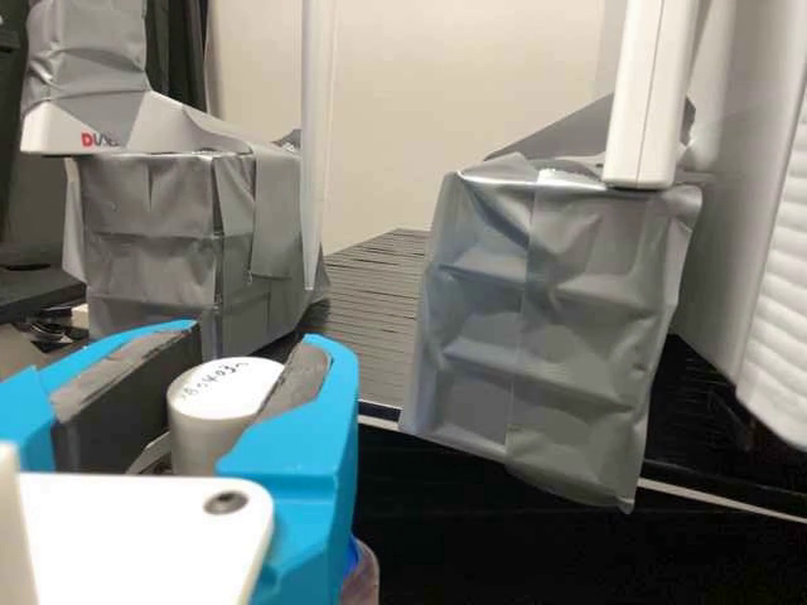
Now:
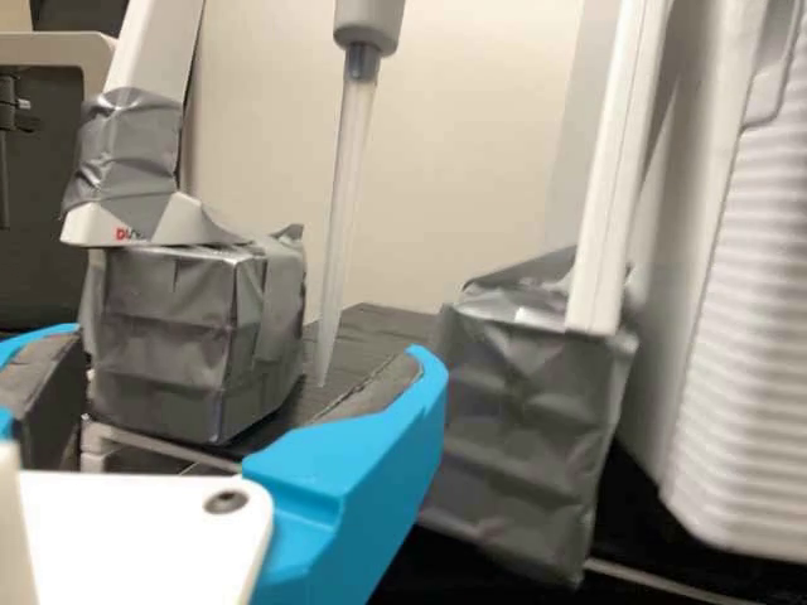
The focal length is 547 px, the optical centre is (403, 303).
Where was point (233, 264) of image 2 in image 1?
[209, 161]
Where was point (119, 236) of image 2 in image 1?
[85, 142]
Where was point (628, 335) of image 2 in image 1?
[689, 187]
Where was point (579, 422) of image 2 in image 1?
[626, 308]
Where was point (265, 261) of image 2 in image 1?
[253, 161]
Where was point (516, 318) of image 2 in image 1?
[538, 180]
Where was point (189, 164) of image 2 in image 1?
[217, 103]
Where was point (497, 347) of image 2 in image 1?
[515, 221]
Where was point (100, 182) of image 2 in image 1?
[52, 77]
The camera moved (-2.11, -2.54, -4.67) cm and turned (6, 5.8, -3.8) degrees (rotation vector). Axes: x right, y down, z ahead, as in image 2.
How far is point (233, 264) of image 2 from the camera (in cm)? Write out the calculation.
Match in image 1: (209, 161)
Lens distortion: small
Without the rotation = (209, 161) rotated by (-6, -5.8, 3.8) degrees = (158, 202)
Shift in x = 158 - 233 = -75 px
Pixels from centre = 158 - 403 = -245 px
Depth = (focal length × move right - pixels from centre × move ahead) / shift = (547 × (-2.11) - (-245) × (-4.67)) / (-75) = (-1154.17 - 1144.15) / (-75) = -2298.32 / (-75) = 30.6 cm
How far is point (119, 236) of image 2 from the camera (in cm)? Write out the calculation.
Match in image 1: (85, 142)
Lens distortion: small
Without the rotation = (85, 142) rotated by (-6, -5.8, 3.8) degrees = (27, 171)
Shift in x = 27 - 119 = -92 px
Pixels from centre = 27 - 403 = -376 px
Depth = (focal length × move right - pixels from centre × move ahead) / shift = (547 × (-2.11) - (-376) × (-4.67)) / (-92) = (-1154.17 - 1755.92) / (-92) = -2910.09 / (-92) = 31.6 cm
